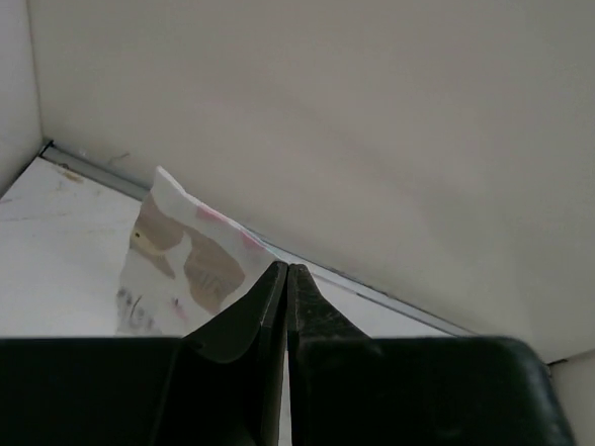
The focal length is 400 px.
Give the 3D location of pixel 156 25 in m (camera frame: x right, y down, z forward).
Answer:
(-0.160, -0.223, 0.449)

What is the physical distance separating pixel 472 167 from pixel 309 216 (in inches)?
10.24

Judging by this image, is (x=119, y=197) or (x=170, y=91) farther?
(x=119, y=197)

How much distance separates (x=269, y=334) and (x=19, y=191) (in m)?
0.616

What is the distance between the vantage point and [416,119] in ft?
1.599

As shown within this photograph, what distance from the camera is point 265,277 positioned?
0.126 metres

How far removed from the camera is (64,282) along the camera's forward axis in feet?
1.734

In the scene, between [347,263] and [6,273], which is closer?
[6,273]

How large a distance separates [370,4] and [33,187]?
1.698 feet

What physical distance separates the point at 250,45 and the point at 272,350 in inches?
16.72

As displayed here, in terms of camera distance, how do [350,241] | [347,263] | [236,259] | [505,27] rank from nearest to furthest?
[236,259]
[505,27]
[350,241]
[347,263]

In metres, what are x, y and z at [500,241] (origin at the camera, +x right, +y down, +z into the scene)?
(0.328, 0.030, 0.632)

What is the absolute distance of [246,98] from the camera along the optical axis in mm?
504

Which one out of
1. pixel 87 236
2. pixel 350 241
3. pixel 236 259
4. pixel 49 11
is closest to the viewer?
pixel 236 259

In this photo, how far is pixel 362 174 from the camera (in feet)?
1.869

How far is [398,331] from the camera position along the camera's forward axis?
75.4 cm

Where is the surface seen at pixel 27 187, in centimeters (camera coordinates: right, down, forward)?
(-38.9, -5.1, 57.0)

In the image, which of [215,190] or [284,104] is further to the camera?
[215,190]

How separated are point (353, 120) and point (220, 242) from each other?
0.374 metres

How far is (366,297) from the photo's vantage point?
0.759 metres

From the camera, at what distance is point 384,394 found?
0.031m

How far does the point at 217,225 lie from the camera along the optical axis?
0.168m
